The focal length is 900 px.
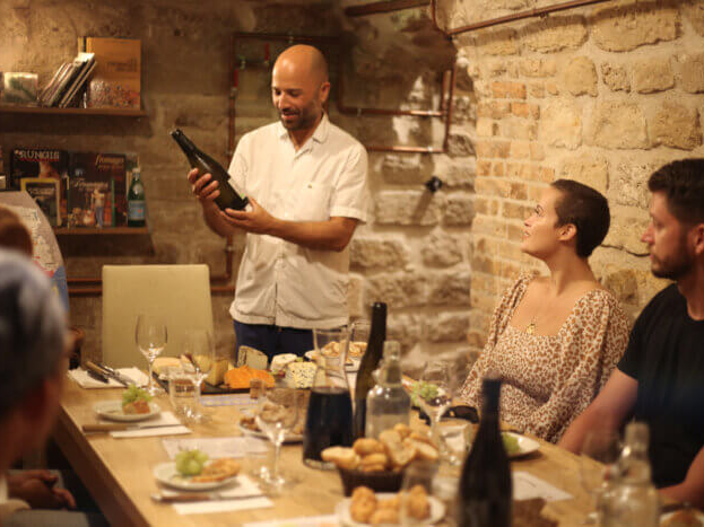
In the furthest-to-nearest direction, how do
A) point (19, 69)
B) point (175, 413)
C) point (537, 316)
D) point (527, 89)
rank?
point (19, 69), point (527, 89), point (537, 316), point (175, 413)

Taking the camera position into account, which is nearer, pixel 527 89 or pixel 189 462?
pixel 189 462

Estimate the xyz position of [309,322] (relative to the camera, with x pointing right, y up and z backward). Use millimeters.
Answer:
(-160, -220, -3368)

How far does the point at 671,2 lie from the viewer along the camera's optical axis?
254 centimetres

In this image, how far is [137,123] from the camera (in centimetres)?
418

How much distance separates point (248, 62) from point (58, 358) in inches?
143

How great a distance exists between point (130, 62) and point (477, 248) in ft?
5.78

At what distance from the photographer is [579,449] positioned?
217 cm

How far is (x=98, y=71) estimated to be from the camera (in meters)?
4.02

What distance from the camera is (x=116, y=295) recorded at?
3.18 m

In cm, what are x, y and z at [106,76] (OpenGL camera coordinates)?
(-109, 84, -403)

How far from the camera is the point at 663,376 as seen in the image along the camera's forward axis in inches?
81.1

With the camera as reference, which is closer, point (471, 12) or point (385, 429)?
point (385, 429)

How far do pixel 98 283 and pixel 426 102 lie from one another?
6.11 feet

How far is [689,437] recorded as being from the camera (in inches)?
77.2

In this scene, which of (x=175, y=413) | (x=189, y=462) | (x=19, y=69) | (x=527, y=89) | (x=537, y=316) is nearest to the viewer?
(x=189, y=462)

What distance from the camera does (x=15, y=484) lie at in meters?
2.18

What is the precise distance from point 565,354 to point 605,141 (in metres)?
0.79

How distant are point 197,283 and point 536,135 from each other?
4.42 feet

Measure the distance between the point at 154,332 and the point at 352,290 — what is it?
2.36m

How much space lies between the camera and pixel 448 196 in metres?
4.65

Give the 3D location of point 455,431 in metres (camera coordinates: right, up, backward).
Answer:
(0.21, -0.33, -1.78)
